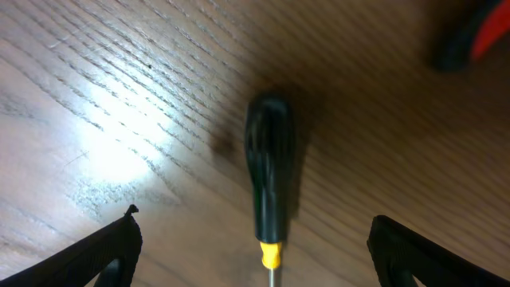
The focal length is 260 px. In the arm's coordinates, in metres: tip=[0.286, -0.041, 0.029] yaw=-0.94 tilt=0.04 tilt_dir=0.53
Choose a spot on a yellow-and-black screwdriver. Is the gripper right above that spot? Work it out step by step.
Yellow-and-black screwdriver: at (269, 136)
Spot straight below the gripper: (252, 191)
Offset right in the image ≈ 0.007 m
Offset up in the image ≈ 0.028 m
Image right, in the arm's axes = (cos(yaw), sin(yaw)) = (cos(-0.94), sin(-0.94)) = (0.590, -0.808)
Image up, in the arm's axes = (-sin(yaw), cos(yaw)) = (0.808, 0.590)
Move = offset right × image right + offset up × image up = 0.007 × (0.590, -0.808) + 0.028 × (0.808, 0.590) = (0.027, 0.011) m
Goal = tip + move = (0.286, -0.041) + (0.027, 0.011) = (0.313, -0.030) m
Distance to move = √(0.027² + 0.011²) = 0.029 m
Lined up (within 0.02 m)? 0.029 ≥ 0.02, so no
